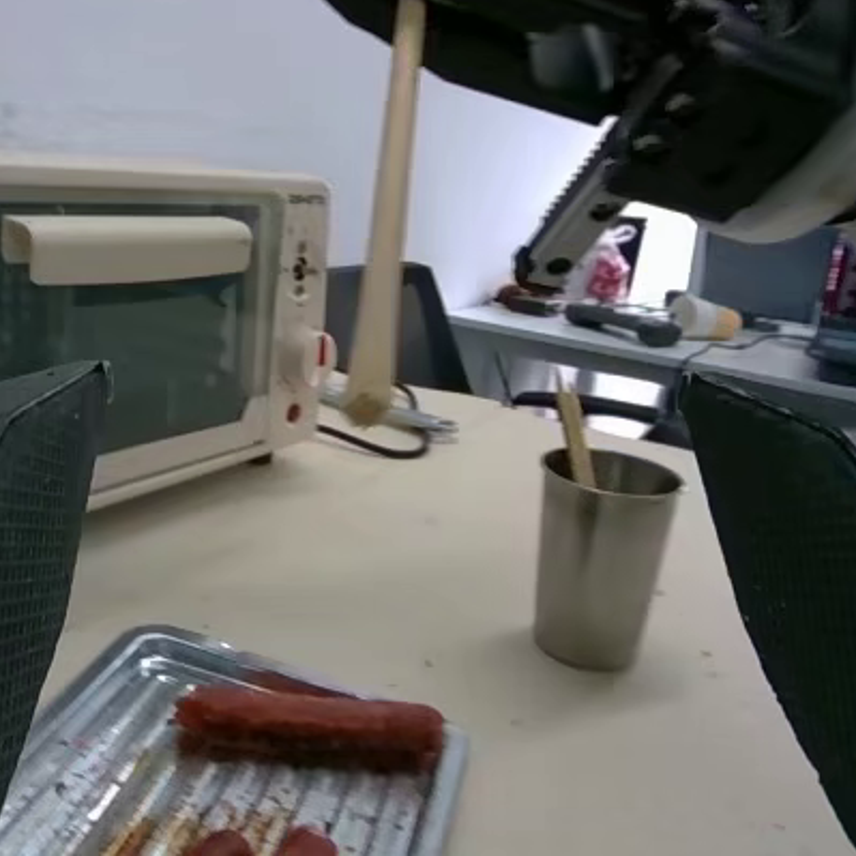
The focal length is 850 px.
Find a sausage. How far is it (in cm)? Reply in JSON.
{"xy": [226, 721], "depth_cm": 29.5}
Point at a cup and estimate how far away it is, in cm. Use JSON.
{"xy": [603, 535], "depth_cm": 36.6}
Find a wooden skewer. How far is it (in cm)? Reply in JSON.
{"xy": [378, 299], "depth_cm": 13.2}
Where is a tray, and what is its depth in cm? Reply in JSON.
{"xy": [104, 786], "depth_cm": 27.1}
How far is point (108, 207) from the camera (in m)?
0.418
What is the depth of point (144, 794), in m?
0.269
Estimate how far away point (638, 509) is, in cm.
36.1
